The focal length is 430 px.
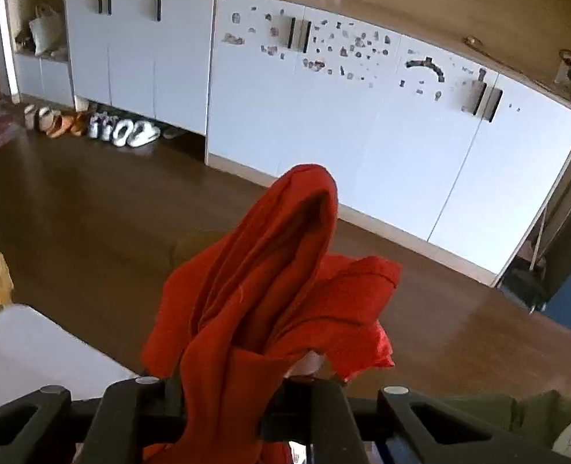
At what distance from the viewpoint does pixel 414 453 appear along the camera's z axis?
68 millimetres

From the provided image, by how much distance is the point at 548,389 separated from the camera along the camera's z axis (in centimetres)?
159.1

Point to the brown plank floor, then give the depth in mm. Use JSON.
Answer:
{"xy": [112, 219], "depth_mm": 1883}

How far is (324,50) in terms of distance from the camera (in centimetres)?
168.4

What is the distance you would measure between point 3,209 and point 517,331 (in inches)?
100.88

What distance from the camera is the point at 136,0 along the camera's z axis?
1.832 m

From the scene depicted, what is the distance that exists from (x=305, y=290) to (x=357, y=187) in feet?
6.382

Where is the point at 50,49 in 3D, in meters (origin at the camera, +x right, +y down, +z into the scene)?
(-1.475, -1.219, 2.331)

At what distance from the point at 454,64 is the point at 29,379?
167.8cm

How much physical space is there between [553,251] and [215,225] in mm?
1765

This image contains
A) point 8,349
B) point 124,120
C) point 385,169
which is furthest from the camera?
point 124,120

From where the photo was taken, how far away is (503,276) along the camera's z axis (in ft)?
6.667

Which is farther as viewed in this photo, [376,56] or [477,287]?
[477,287]

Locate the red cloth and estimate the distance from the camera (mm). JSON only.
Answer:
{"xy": [262, 311], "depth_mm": 105}

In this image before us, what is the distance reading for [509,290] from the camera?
79.06 inches

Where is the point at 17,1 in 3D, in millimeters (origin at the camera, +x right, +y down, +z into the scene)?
(-1700, -1586, 2165)

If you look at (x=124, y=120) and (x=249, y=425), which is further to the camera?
(x=124, y=120)

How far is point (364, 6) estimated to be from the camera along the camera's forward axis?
1722 mm

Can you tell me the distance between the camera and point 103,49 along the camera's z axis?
6.823ft
